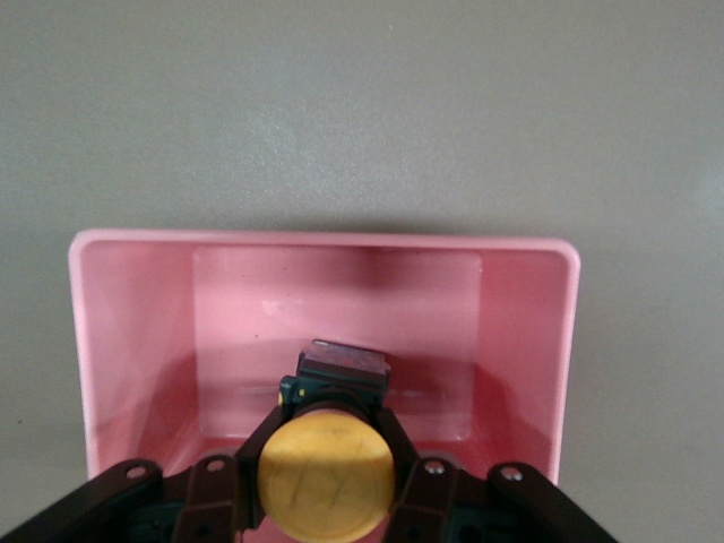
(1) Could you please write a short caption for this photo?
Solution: Black gripper arms and a round yellow piece are seen above a pink bin on a grey surface.
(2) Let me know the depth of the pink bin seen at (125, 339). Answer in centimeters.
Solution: 14.1 cm
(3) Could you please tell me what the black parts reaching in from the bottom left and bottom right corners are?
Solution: Gripper arms
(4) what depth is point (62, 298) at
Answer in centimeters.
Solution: 19.1 cm
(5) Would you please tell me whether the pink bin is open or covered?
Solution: The pink bin is open at the top.
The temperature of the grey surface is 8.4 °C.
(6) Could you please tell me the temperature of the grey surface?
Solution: 8.4 °C
